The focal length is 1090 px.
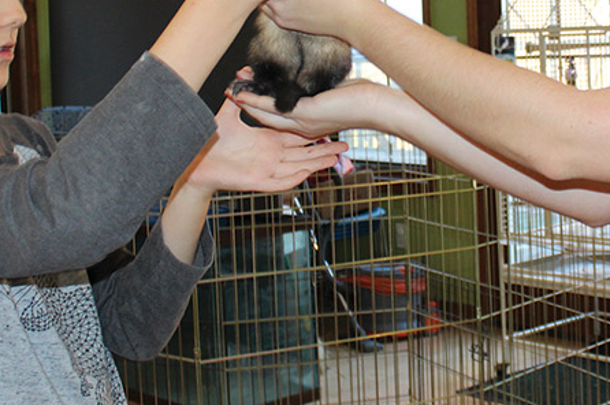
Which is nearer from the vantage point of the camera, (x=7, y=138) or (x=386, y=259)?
(x=7, y=138)

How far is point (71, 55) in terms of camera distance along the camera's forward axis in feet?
18.6

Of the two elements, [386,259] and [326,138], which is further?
[386,259]

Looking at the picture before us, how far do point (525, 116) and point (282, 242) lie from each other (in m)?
3.45

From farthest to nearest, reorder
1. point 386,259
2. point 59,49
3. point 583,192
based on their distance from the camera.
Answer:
point 59,49, point 386,259, point 583,192

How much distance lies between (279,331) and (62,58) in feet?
6.99

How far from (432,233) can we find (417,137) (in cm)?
418

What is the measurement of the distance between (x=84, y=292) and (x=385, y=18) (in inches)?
21.1

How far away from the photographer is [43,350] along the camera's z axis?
4.12 feet

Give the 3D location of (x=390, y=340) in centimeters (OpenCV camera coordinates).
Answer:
(38, 61, 488)

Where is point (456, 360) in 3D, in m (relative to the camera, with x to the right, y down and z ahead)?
(0.65, 0.68, 4.70)

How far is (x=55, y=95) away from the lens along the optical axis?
582cm

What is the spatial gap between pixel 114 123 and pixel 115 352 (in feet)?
2.01

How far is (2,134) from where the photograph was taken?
1426 mm

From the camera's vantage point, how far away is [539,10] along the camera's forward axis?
481cm

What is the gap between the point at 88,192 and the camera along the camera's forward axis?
3.10ft

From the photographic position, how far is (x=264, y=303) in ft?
14.7

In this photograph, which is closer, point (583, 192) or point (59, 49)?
point (583, 192)

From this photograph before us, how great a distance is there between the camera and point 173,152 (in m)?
0.95

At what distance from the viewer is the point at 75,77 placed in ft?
18.6

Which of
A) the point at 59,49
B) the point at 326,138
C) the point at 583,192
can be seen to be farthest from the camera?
the point at 59,49

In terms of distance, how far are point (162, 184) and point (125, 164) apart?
0.04 m

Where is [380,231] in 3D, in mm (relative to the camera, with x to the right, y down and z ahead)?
(377, 145, 5414)
